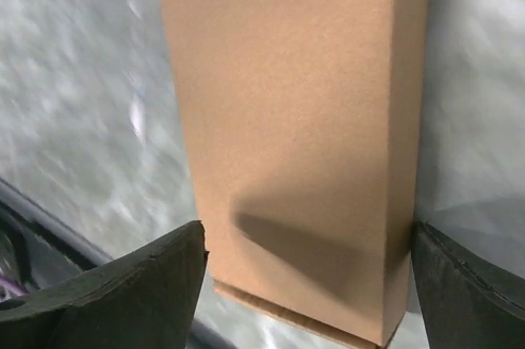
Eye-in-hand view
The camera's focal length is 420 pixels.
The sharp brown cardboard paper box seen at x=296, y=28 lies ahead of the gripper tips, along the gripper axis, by 0.022 m.
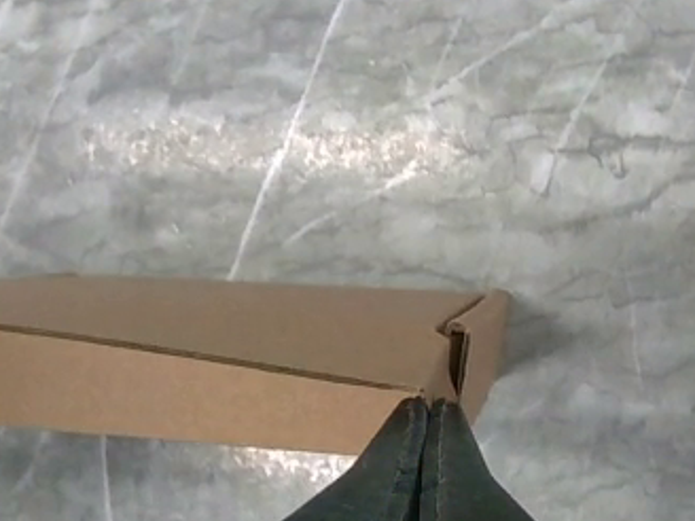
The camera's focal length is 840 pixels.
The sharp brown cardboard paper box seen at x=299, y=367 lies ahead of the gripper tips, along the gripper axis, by 0.011 m.
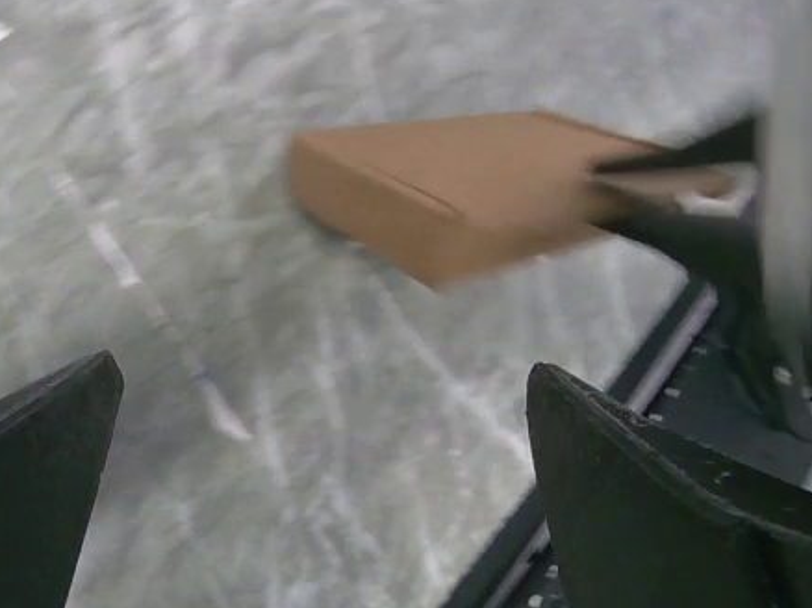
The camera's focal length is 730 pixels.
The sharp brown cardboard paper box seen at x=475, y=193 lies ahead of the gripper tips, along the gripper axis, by 0.080 m.
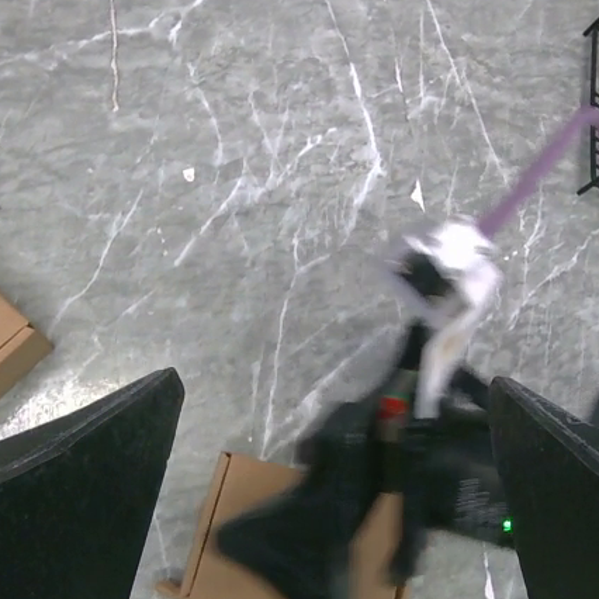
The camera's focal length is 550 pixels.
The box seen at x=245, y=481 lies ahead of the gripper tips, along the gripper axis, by 0.051 m.
